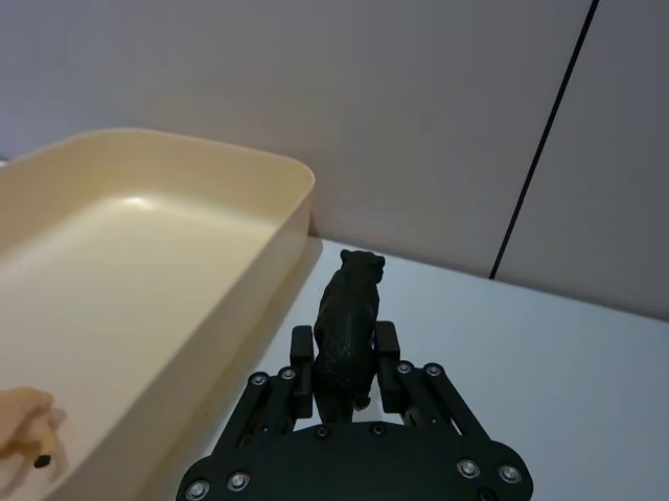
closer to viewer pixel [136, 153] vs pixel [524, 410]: pixel [524, 410]
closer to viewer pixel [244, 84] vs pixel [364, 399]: pixel [364, 399]
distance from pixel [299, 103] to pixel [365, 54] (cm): 7.4
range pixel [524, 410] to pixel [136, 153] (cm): 43.4
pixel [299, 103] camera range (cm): 37.6
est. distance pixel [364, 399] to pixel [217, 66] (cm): 33.7
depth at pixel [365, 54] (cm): 33.9
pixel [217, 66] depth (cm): 37.7
